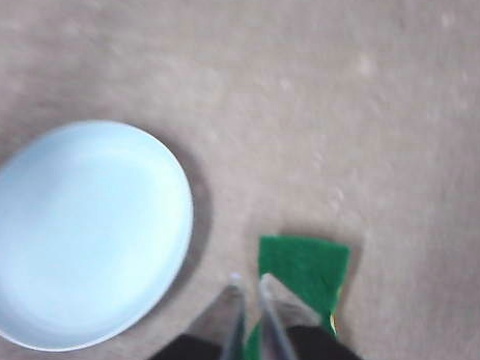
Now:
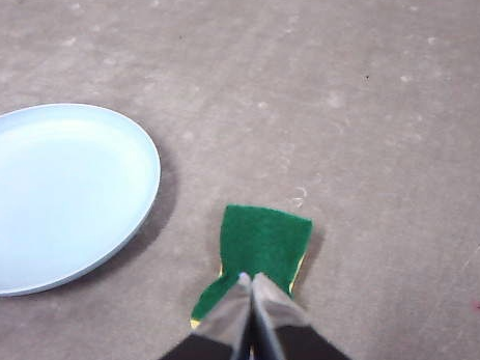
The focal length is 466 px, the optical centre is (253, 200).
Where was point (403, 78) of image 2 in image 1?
[444, 20]
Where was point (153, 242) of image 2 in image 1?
[197, 269]
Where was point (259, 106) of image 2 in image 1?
[283, 85]
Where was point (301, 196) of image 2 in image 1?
[337, 200]
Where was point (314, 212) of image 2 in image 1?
[352, 218]
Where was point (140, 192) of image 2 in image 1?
[175, 218]
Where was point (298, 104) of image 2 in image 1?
[325, 77]
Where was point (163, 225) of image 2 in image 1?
[203, 249]
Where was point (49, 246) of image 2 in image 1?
[102, 286]
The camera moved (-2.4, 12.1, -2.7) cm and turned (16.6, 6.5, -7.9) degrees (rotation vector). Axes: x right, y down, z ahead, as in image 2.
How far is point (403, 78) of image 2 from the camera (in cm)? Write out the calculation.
Same point in image 1: (444, 20)
Lens distortion: small
Corrected for the turn = (444, 20) rotated by (-16.6, -6.5, 7.9) degrees = (388, 188)
Parallax in y = 188 - 78 = 110 px
Pixels from centre = 188 - 200 = -12 px
Depth = (focal length * move down - pixels from centre * move ahead) / parallax = (466 * 12.1 - (-12) * (-2.7)) / 110 = (5638.6 - 32.4) / 110 = 5606.2 / 110 = 51.0 cm
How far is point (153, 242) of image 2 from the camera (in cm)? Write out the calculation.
Same point in image 1: (197, 269)
Lens distortion: small
Corrected for the turn = (197, 269) rotated by (-16.6, -6.5, 7.9) degrees = (114, 407)
Parallax in y = 407 - 242 = 165 px
Pixels from centre = 407 - 200 = 207 px
Depth = (focal length * move down - pixels from centre * move ahead) / parallax = (466 * 12.1 - 207 * (-2.7)) / 165 = (5638.6 - (-558.9)) / 165 = 6197.5 / 165 = 37.6 cm
